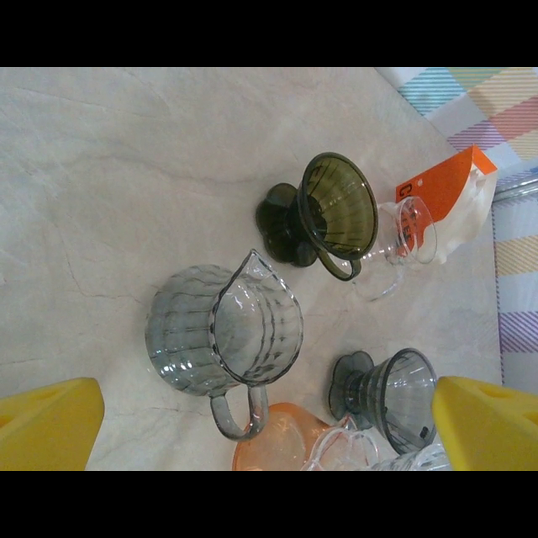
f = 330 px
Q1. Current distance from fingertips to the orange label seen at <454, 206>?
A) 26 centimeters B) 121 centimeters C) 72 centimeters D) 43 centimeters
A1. D

